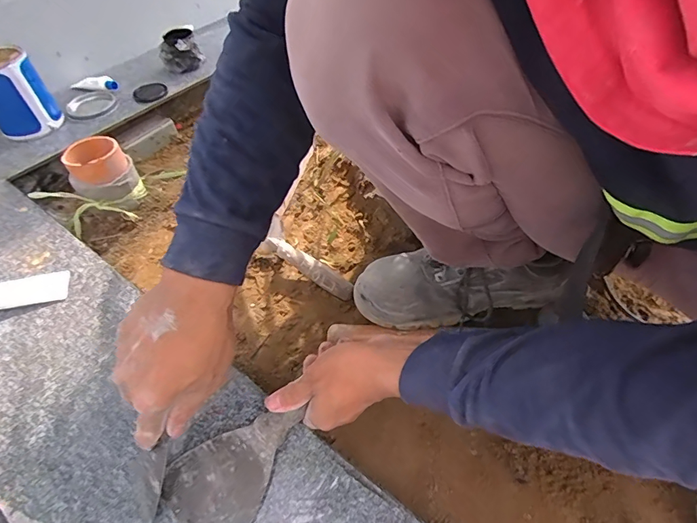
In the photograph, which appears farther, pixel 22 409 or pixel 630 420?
pixel 22 409

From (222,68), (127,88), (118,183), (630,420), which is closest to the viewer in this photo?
(630,420)

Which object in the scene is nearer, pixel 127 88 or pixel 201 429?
pixel 201 429

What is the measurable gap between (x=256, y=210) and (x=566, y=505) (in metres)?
0.42

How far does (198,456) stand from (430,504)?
240 millimetres

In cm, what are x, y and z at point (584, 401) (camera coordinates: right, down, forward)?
(12.8, 7.6, 22.2)

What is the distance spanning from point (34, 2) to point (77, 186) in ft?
1.26

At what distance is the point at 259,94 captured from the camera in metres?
0.29

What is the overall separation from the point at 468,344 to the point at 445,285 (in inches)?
8.90

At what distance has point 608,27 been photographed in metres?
0.18

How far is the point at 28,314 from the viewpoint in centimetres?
50.9

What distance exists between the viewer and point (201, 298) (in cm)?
30.3

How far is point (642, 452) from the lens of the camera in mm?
201

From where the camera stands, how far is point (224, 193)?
0.30 m

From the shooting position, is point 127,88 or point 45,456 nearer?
point 45,456

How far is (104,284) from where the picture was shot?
53.1 cm

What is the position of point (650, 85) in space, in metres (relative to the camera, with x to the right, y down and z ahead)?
(0.105, -0.061, 0.142)

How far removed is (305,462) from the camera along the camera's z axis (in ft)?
1.24

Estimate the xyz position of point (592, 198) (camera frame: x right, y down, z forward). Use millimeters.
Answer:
(185, -47, 310)

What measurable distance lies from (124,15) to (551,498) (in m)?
1.15

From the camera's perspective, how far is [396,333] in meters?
0.54

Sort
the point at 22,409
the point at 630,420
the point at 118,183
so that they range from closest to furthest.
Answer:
1. the point at 630,420
2. the point at 22,409
3. the point at 118,183

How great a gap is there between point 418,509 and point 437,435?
7.9cm
